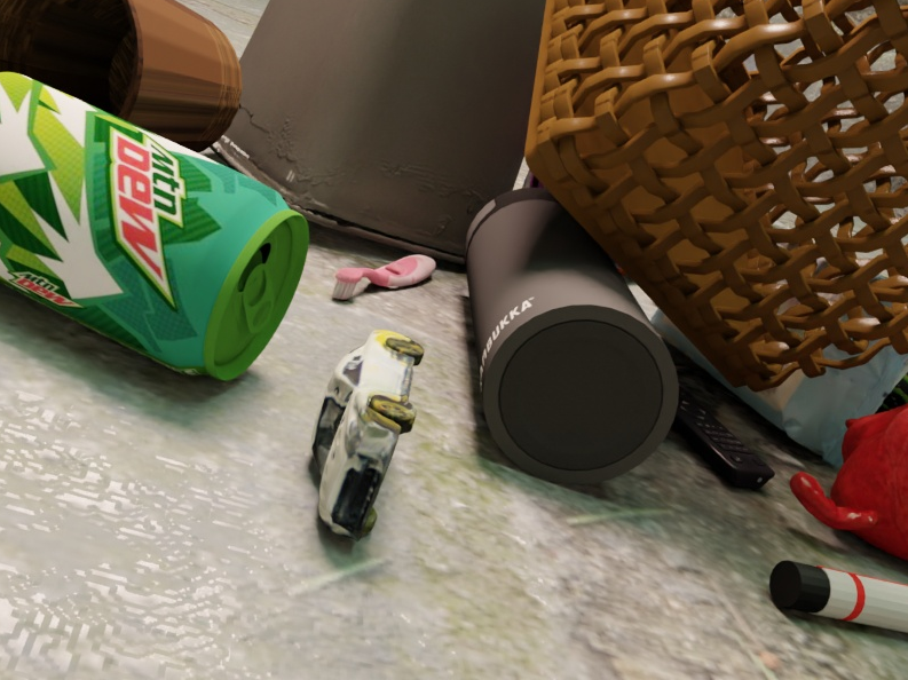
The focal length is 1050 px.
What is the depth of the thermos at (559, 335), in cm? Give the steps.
Edge pixels: (474, 216), (634, 466)
True span parallel to the image plane ≈ 15.7 cm
Span in the image = √((634 - 474)² + (466 - 216)²) = 297 px
Distance = focal length × true span / span in the image = 1050 × 15.7 / 297 = 55.5 cm
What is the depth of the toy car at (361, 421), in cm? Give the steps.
Edge pixels: (391, 330), (331, 531)
True span parallel to the image plane ≈ 7.7 cm
Span in the image = √((391 - 331)² + (531 - 330)²) = 210 px
Distance = focal length × true span / span in the image = 1050 × 7.7 / 210 = 38.5 cm
